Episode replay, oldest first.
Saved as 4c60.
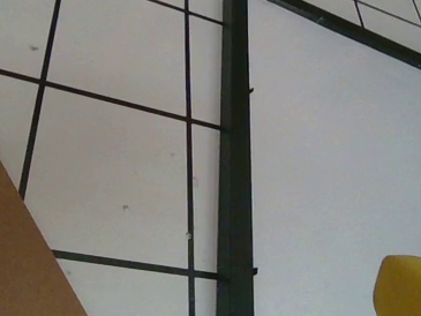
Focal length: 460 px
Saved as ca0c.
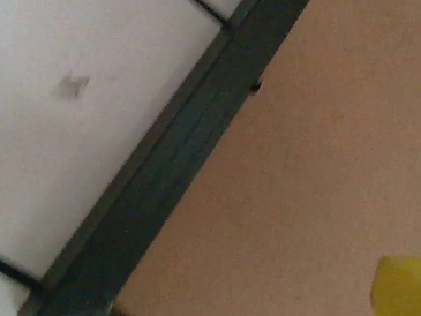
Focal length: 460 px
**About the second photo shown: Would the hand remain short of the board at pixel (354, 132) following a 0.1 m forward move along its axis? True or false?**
False

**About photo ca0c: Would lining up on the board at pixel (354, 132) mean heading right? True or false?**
True

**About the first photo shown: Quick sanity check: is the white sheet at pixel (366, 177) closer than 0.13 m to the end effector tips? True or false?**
False

